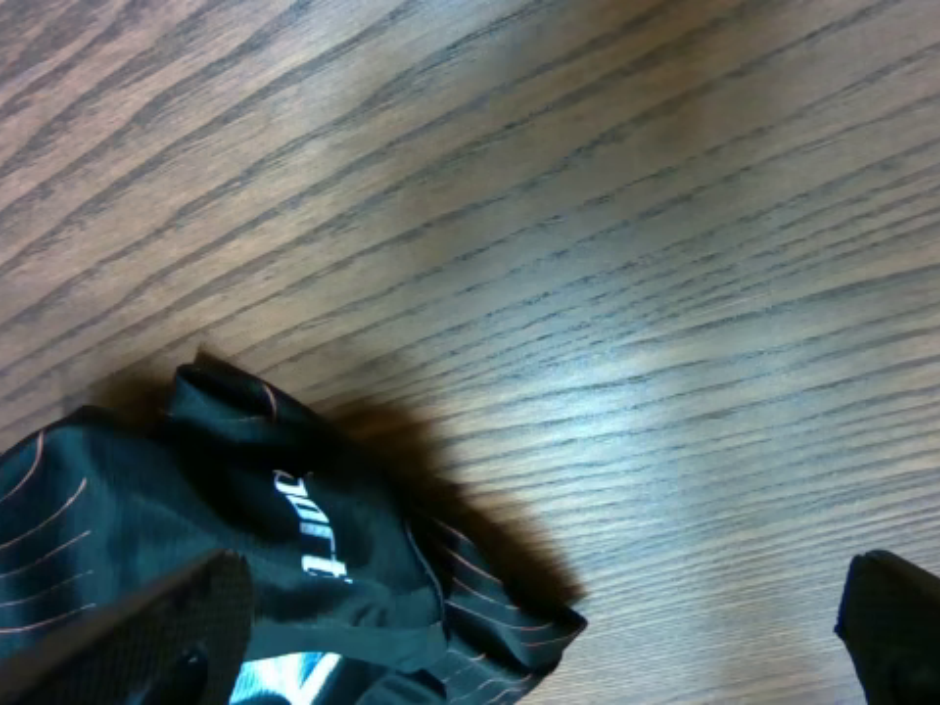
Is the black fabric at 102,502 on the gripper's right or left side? The answer is left.
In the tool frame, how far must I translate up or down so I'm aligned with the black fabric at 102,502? Move 3.0 centimetres down.
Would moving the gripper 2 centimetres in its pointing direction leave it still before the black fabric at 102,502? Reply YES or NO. YES
